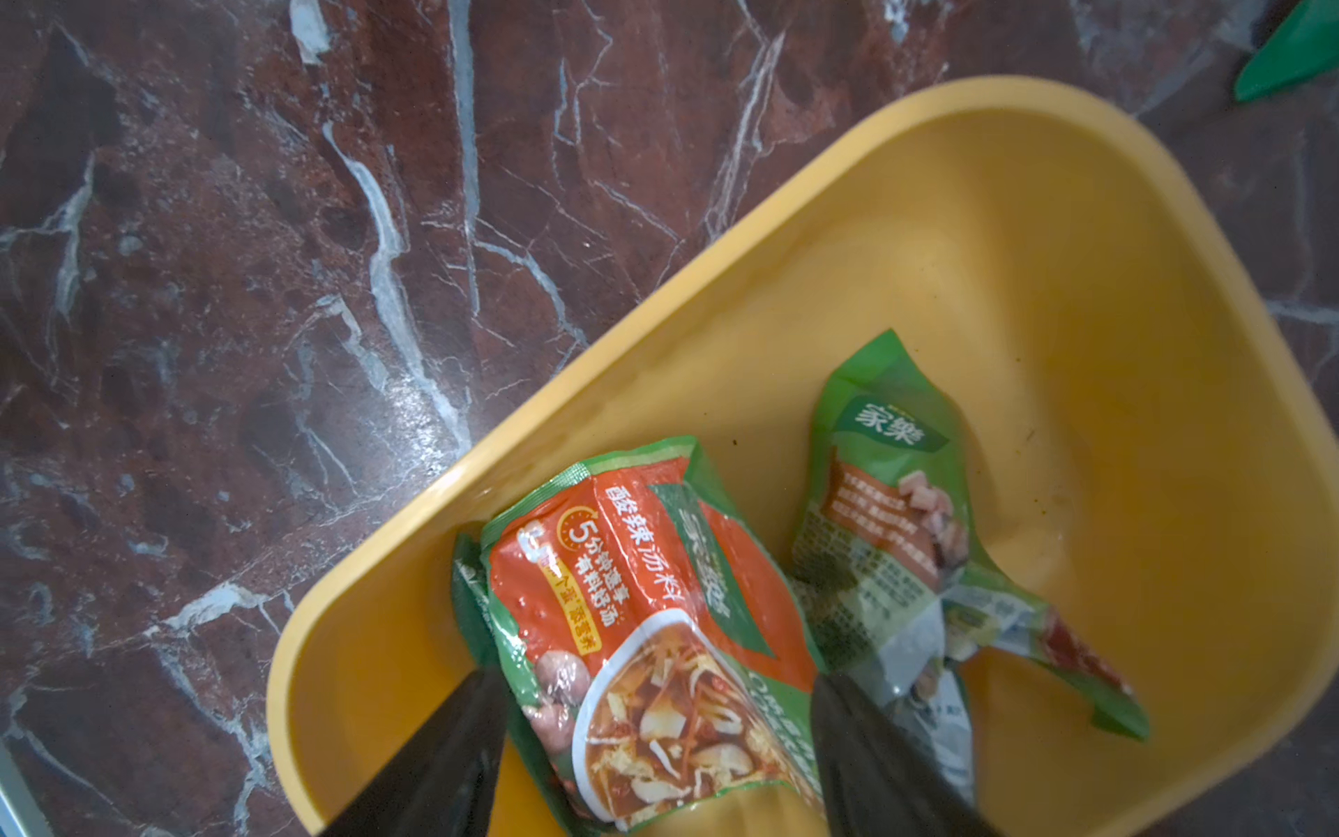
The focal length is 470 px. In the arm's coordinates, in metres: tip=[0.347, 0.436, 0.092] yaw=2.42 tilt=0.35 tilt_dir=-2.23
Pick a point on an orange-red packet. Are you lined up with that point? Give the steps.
Orange-red packet: at (651, 616)
Where the gripper would land: (661, 576)
Error right in the picture ≈ -0.003 m
Error up in the picture ≈ -0.018 m
Picture right, in the arm's axes = (cos(yaw), sin(yaw)) = (cos(2.42), sin(2.42)) = (-0.751, 0.661)
Picture up, in the arm's axes = (-sin(yaw), cos(yaw)) = (-0.661, -0.751)
Move = error right · picture right + error up · picture up = -0.003 · (-0.751, 0.661) + (-0.018) · (-0.661, -0.751) = (0.014, 0.012) m
New position = tip + move = (0.347, 0.436) + (0.014, 0.012) = (0.361, 0.448) m
Length of the move = √(0.014² + 0.012²) = 0.018 m
Lined up (within 0.02 m)? 0.018 < 0.02, so yes
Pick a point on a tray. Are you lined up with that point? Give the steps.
Tray: at (1015, 238)
Where the gripper would land: (661, 576)
Error right in the picture ≈ 0.091 m
Error up in the picture ≈ 0.092 m
Picture right, in the arm's axes = (cos(yaw), sin(yaw)) = (cos(2.42), sin(2.42)) = (-0.751, 0.661)
Picture up, in the arm's axes = (-sin(yaw), cos(yaw)) = (-0.661, -0.751)
Move = error right · picture right + error up · picture up = 0.091 · (-0.751, 0.661) + 0.092 · (-0.661, -0.751) = (-0.129, -0.009) m
New position = tip + move = (0.347, 0.436) + (-0.129, -0.009) = (0.218, 0.427) m
Length of the move = √((-0.129)² + (-0.009)²) = 0.129 m
Lined up (within 0.02 m)? 0.129 ≥ 0.02, so no
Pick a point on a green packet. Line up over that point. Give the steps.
Green packet: at (885, 507)
Where the gripper would land: (661, 576)
Error right in the picture ≈ 0.061 m
Error up in the picture ≈ 0.026 m
Picture right, in the arm's axes = (cos(yaw), sin(yaw)) = (cos(2.42), sin(2.42)) = (-0.751, 0.661)
Picture up, in the arm's axes = (-sin(yaw), cos(yaw)) = (-0.661, -0.751)
Move = error right · picture right + error up · picture up = 0.061 · (-0.751, 0.661) + 0.026 · (-0.661, -0.751) = (-0.063, 0.021) m
New position = tip + move = (0.347, 0.436) + (-0.063, 0.021) = (0.284, 0.457) m
Length of the move = √((-0.063)² + 0.021²) = 0.066 m
Lined up before the move (within 0.02 m)? 0.066 ≥ 0.02, so no
